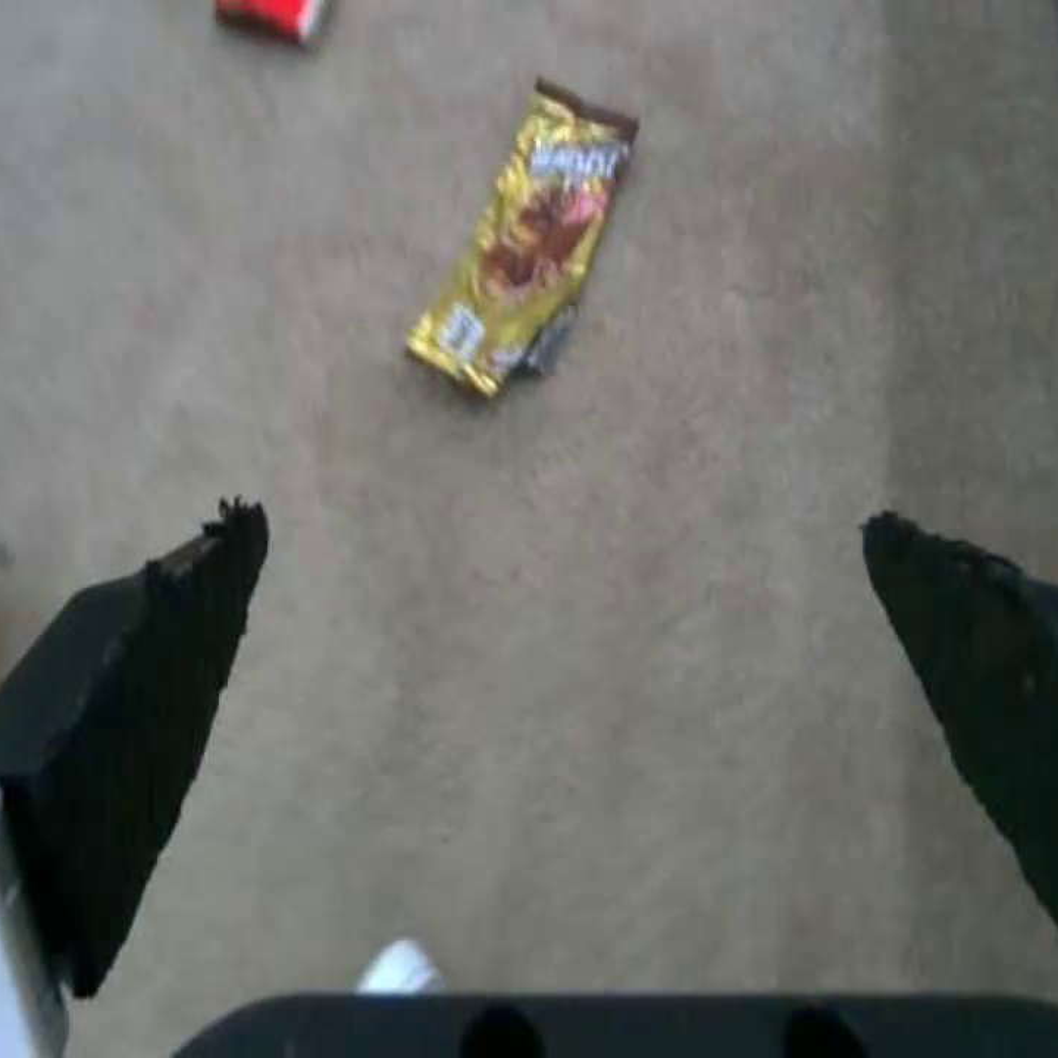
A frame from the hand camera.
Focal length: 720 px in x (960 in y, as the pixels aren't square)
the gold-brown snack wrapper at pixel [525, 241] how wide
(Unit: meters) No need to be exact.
Approx. 0.07 meters.
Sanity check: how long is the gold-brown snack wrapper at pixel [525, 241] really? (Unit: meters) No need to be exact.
Approx. 0.20 meters.
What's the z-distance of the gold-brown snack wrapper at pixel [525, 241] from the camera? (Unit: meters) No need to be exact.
Approx. 0.44 meters.
